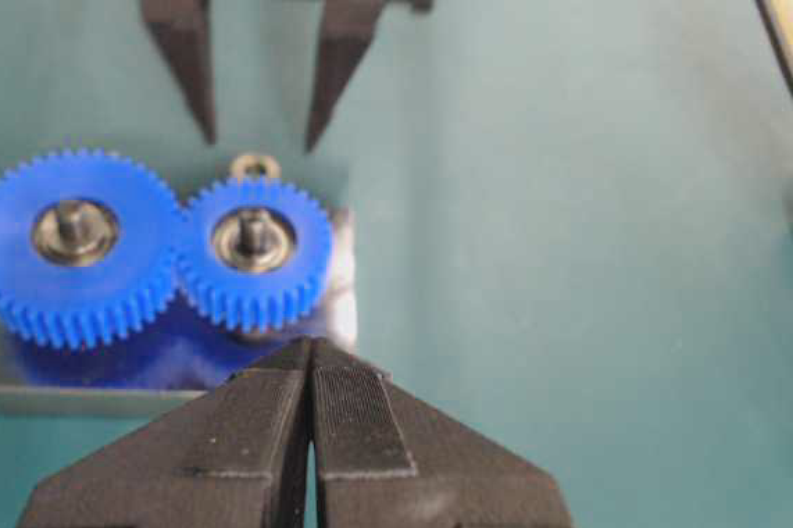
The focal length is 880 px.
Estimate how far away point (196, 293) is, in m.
0.351
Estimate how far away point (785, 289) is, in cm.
45.1
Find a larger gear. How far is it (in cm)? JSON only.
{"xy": [75, 285], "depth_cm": 33.8}
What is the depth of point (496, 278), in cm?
43.8
